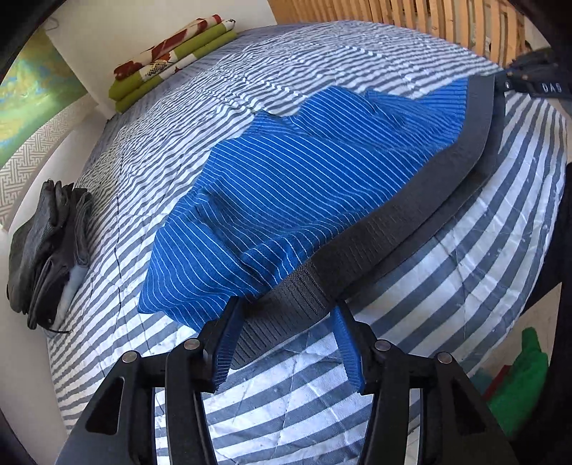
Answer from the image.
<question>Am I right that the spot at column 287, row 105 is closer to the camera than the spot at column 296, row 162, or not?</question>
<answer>No</answer>
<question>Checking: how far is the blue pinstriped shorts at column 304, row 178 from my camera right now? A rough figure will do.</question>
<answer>0.16 m</answer>
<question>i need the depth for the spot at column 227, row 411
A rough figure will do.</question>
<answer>0.12 m</answer>
